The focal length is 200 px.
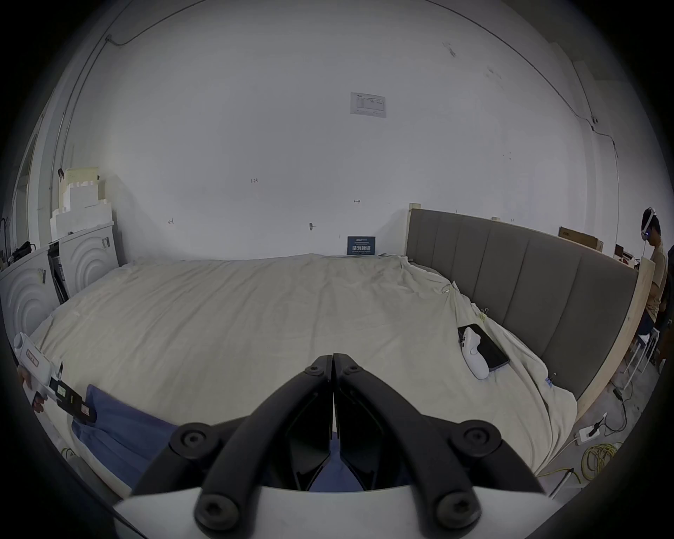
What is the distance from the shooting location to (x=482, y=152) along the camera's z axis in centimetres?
107.0

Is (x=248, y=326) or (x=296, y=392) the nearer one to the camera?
(x=296, y=392)

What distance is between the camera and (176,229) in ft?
3.403

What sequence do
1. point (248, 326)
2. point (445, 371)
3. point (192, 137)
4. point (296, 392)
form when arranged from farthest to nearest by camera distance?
point (192, 137) > point (248, 326) > point (445, 371) > point (296, 392)

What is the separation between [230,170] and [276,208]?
1.237 feet

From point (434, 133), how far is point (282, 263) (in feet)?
4.152

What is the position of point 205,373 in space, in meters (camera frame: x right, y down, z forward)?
(-0.275, 0.216, 0.322)

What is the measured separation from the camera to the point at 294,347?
432mm

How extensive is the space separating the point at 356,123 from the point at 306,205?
0.584m

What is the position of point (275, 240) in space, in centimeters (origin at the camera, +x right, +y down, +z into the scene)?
(-36.9, -17.4, 115.1)

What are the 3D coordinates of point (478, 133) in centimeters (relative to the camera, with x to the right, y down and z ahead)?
(106.7, -102.5, 101.7)

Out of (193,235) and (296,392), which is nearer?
(296,392)

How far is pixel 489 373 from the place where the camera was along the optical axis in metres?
0.314

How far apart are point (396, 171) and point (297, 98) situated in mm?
754

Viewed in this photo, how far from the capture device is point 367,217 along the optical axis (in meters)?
1.167

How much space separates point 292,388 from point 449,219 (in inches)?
32.94

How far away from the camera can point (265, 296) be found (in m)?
0.655

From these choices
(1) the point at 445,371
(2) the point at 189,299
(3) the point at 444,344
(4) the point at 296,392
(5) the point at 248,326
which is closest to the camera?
(4) the point at 296,392

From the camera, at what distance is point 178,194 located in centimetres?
96.8

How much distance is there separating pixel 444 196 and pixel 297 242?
1.017 m

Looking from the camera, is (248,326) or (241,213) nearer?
(248,326)

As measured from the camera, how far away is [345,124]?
96.6 cm

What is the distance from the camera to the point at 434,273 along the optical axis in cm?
76.2
